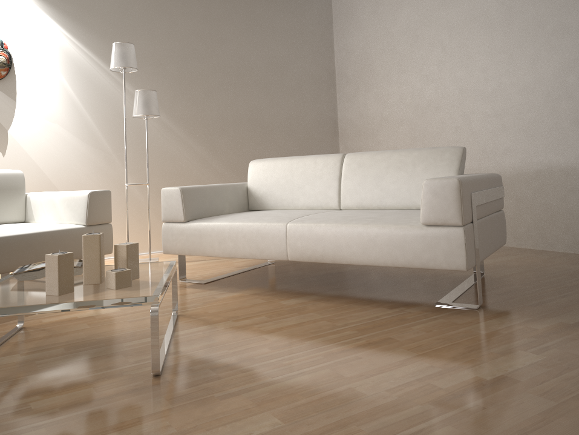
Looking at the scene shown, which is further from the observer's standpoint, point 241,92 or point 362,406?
point 241,92

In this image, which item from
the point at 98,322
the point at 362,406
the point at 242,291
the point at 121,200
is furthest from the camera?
the point at 121,200

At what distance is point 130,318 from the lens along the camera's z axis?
2.52m

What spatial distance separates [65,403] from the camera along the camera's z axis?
1.62 metres

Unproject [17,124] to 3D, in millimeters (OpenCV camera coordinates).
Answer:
(-2089, -709, 4016)

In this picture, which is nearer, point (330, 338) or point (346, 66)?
point (330, 338)

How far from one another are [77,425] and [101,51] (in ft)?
11.7

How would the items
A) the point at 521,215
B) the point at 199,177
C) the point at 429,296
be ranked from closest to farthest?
the point at 429,296 < the point at 521,215 < the point at 199,177

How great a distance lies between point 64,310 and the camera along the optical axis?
69.2 inches

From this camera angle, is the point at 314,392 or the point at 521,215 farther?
the point at 521,215

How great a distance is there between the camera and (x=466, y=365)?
1.76m

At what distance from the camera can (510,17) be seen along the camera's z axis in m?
3.82

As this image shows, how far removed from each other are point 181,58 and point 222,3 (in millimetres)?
714

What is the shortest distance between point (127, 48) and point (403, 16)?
8.27ft

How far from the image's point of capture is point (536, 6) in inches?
143

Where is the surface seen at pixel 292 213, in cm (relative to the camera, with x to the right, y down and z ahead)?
(2, -3, 303)

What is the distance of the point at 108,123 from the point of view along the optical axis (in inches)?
173

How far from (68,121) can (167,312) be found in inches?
92.1

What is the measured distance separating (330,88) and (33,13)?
2947 millimetres

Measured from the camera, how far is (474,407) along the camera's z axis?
4.81ft

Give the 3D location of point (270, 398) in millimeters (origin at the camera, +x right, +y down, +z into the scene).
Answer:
(-52, 500, 1582)

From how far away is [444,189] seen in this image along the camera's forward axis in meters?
2.26

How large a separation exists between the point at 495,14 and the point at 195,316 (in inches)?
125
